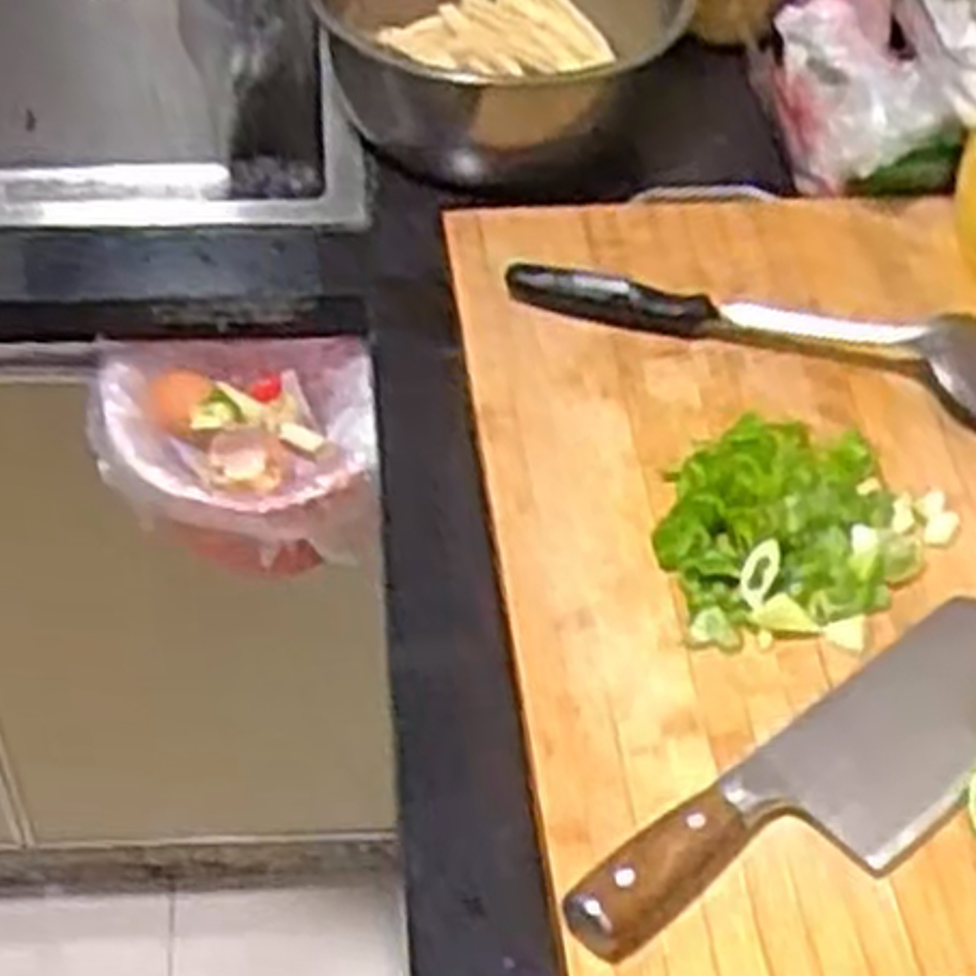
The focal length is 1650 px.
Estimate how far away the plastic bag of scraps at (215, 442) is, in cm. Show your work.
Edges: (92, 451), (378, 451)
Real span ≈ 18.0 cm
Span in the image = 378 - 92 = 286 px
Depth = focal length × real span / span in the image = 1650 × 18.0 / 286 = 103.8 cm
